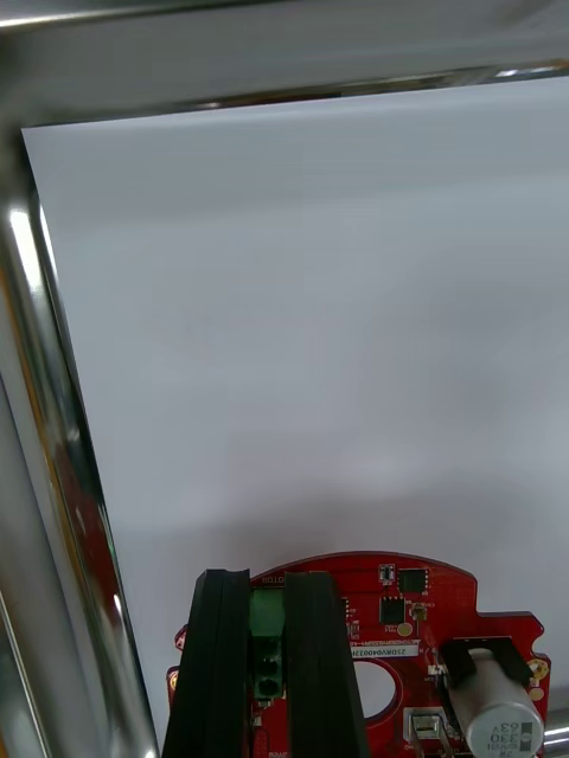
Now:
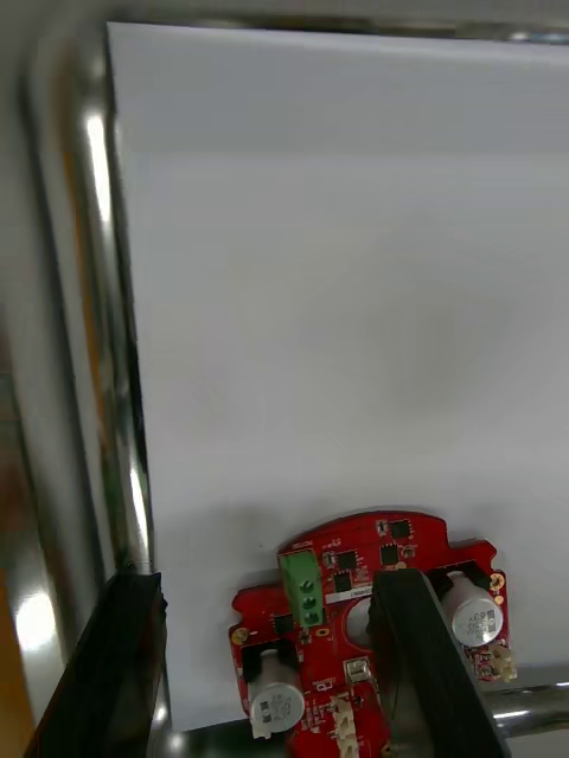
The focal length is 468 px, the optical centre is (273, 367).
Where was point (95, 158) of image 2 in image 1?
[23, 239]
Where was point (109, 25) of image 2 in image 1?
[20, 131]
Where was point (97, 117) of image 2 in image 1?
[19, 208]
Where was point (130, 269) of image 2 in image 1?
[66, 329]
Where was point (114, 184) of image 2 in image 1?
[42, 258]
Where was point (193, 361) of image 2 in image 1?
[132, 403]
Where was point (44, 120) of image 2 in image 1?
out of view
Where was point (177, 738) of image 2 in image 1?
out of view
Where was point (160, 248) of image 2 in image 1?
[89, 307]
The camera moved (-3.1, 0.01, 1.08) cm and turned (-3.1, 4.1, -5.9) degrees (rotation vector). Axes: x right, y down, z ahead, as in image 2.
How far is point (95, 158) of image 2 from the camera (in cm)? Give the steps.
Match in image 1: (23, 239)
Lens distortion: small
Without the rotation = (23, 239) rotated by (3.1, -4.1, 5.9) degrees = (-10, 177)
Disparity in x = -10 - 95 = -105 px
Pixels from centre = -10 - 273 = -283 px
Depth = (focal length × move right - pixels from centre × move ahead) / disparity = (468 × (-3.1) - (-283) × 1.08) / (-105) = (-1450.8 - (-305.64)) / (-105) = -1145.16 / (-105) = 10.9 cm
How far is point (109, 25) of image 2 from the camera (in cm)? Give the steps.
Match in image 1: (20, 131)
Lens distortion: too large to triangulate
Depth ≈ 9.9 cm
